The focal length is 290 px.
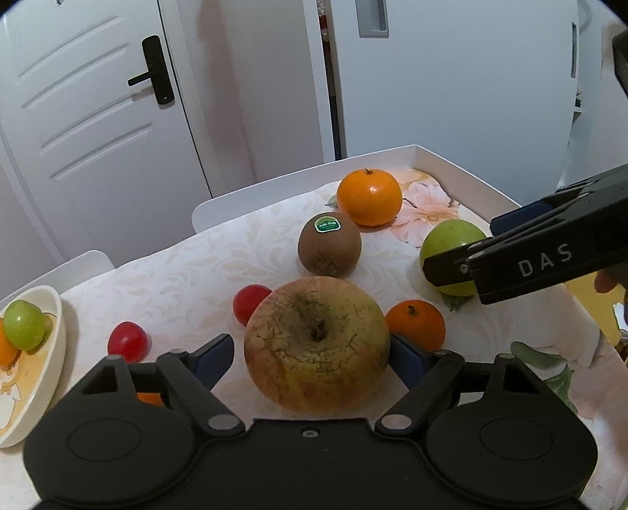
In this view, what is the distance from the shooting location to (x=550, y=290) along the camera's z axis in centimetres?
18.0

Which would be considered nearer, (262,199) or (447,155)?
(262,199)

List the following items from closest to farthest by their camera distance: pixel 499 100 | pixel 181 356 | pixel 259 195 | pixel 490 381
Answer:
1. pixel 490 381
2. pixel 181 356
3. pixel 259 195
4. pixel 499 100

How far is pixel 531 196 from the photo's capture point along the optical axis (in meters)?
0.666

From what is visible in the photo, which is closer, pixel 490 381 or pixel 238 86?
pixel 490 381

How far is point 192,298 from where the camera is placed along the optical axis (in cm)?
23.2

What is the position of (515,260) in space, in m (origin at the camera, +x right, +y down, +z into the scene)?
(0.067, -0.003, 0.078)

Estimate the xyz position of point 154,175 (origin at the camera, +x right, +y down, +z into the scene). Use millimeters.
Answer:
(-613, -375, 989)

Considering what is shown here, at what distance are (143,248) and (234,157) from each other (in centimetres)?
57.1

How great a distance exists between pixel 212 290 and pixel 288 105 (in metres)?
0.344

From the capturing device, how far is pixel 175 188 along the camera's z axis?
106.3 centimetres

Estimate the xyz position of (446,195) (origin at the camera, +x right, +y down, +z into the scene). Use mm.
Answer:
(151, -84, 293)

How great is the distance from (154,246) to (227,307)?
1.160 meters

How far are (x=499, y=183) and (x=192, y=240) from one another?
65.1 cm

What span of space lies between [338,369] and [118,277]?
262mm

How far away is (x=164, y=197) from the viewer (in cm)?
106.5

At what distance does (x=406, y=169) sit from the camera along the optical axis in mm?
330

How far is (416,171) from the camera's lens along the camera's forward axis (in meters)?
0.324

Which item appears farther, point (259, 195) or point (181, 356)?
point (259, 195)

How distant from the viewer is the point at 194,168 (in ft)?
3.420

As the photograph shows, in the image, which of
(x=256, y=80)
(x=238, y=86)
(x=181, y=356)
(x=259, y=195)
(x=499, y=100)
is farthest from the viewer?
(x=238, y=86)

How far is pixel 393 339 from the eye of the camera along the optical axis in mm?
128

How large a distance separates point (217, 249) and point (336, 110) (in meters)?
0.242
